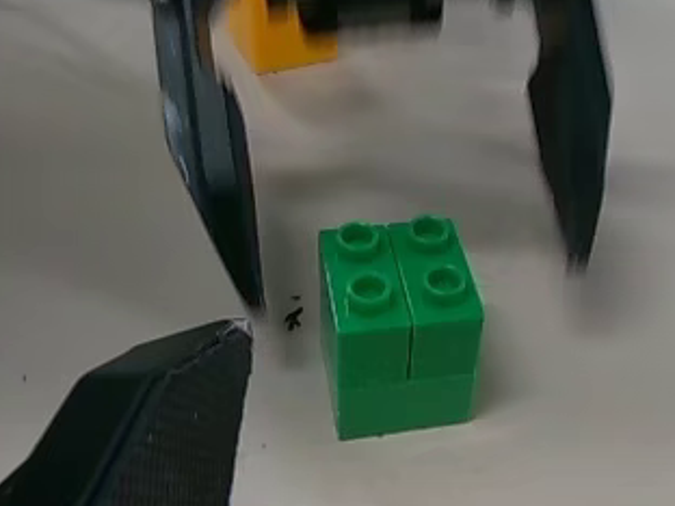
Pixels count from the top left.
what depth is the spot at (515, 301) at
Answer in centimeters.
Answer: 22.8 centimeters
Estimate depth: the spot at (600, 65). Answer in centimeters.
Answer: 20.2 centimeters
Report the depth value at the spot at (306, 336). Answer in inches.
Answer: 8.7 inches
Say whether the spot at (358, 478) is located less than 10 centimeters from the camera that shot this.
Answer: No
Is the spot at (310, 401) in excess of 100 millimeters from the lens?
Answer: Yes
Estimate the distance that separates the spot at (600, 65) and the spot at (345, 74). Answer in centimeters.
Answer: 12.1 centimeters
